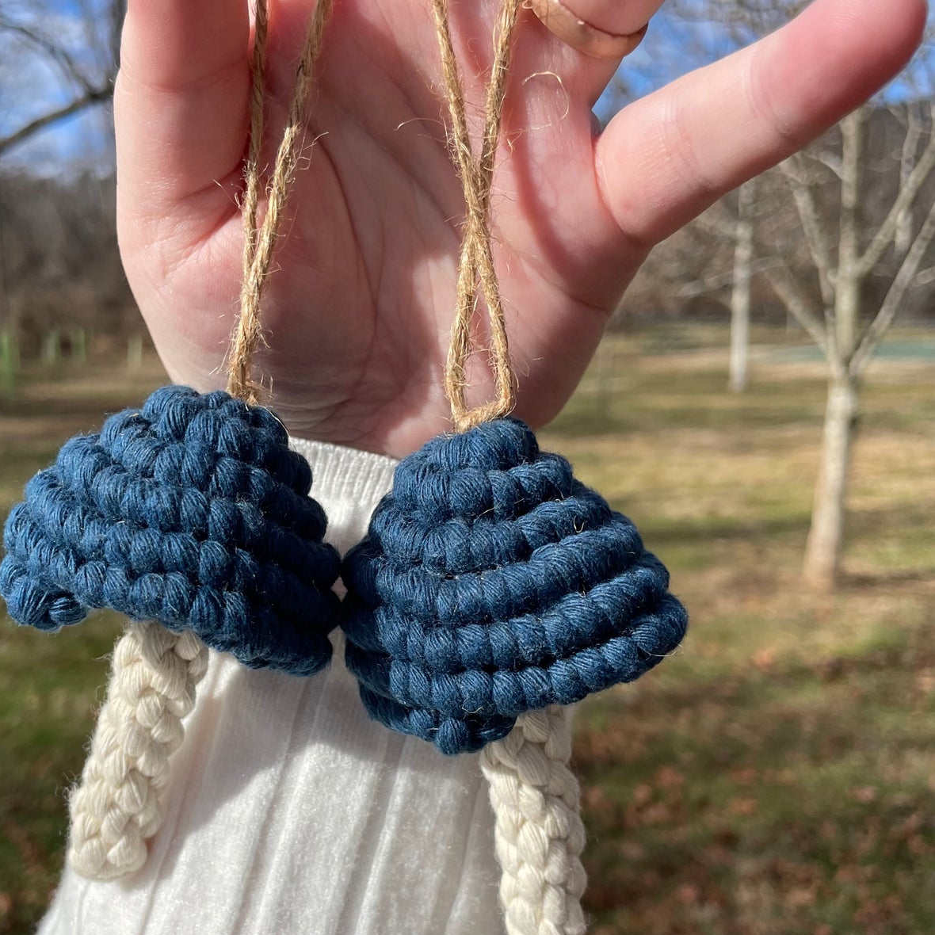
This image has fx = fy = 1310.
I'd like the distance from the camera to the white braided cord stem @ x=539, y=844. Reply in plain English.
234 mm.

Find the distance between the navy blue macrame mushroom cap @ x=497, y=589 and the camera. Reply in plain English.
Approximately 219 mm.

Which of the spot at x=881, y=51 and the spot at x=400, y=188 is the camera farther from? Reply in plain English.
The spot at x=400, y=188 lies farther out.

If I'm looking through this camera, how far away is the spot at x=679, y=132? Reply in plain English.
Close to 237 mm.

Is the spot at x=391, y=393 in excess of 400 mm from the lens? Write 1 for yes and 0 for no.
0

